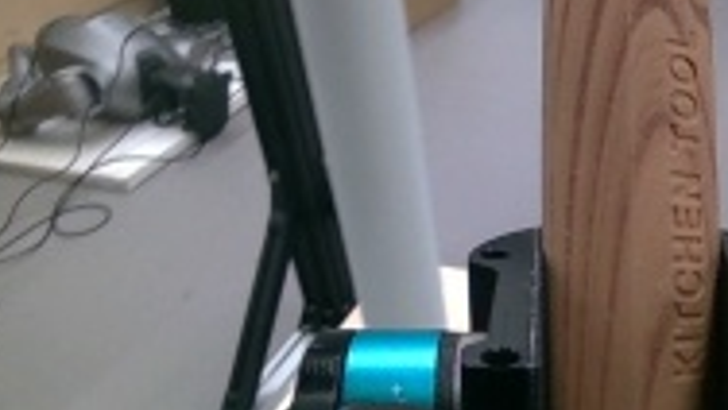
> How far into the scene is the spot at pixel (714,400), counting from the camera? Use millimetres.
89
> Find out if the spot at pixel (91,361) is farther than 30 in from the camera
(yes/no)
Yes.
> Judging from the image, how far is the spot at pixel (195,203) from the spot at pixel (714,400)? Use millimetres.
2048
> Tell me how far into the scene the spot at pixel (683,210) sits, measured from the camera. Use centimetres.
8.9
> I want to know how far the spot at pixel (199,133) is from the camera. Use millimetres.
2326
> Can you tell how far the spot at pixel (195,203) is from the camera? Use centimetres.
209.3
